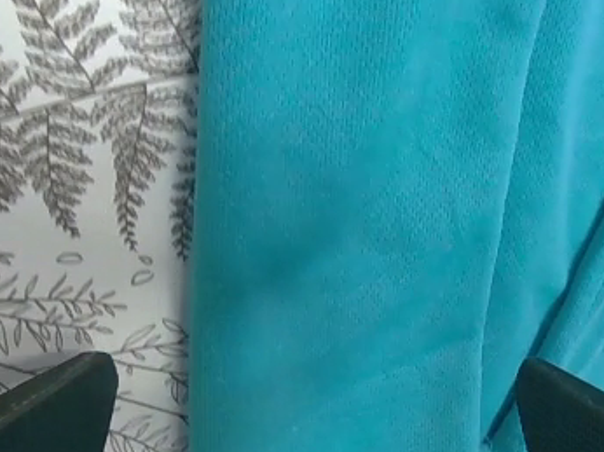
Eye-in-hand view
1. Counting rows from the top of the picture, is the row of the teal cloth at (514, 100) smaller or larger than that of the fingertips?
smaller
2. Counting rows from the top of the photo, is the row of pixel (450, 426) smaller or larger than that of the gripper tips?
larger
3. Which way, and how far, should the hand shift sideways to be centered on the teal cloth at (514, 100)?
right 5.1 centimetres
